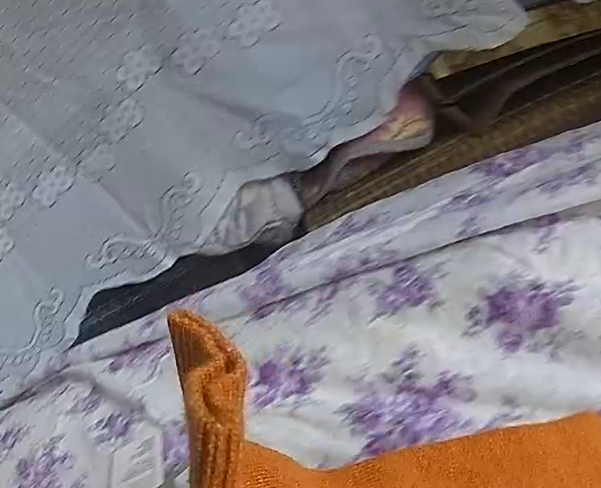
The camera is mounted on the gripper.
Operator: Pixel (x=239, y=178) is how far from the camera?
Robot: 52.2 centimeters from the camera.
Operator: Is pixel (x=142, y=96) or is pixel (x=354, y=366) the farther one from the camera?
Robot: Pixel (x=142, y=96) is deeper.
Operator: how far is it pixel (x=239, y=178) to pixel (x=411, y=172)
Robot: I get 16.8 centimeters.
